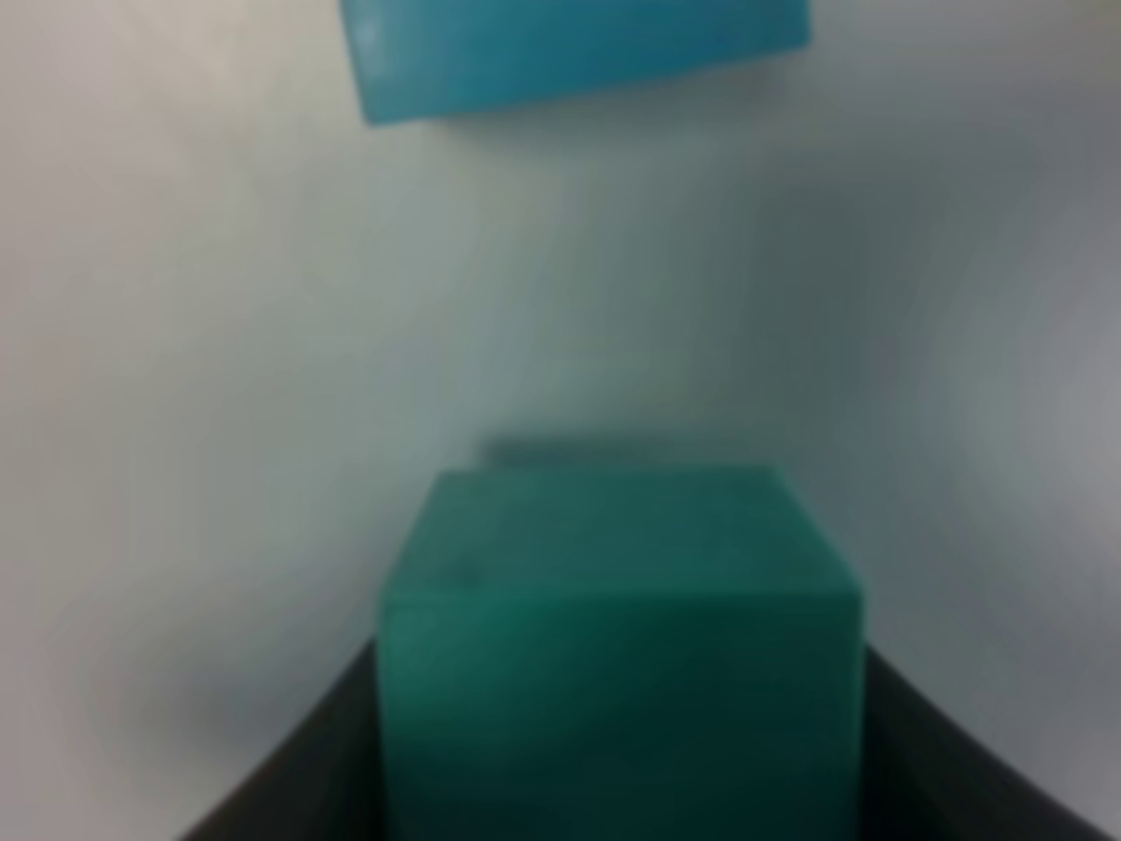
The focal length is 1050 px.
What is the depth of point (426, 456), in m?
0.132
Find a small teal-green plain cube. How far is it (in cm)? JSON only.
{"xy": [622, 649], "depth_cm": 9.2}
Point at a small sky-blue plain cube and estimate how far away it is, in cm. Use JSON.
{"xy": [577, 42], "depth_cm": 10.2}
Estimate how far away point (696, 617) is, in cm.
9.2
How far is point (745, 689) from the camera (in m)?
0.093
